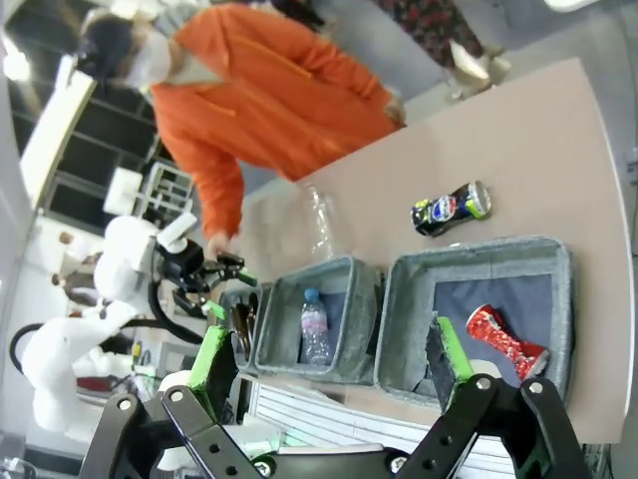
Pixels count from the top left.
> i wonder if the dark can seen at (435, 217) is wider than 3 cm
Yes.
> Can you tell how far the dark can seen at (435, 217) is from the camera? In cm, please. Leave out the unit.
58.0
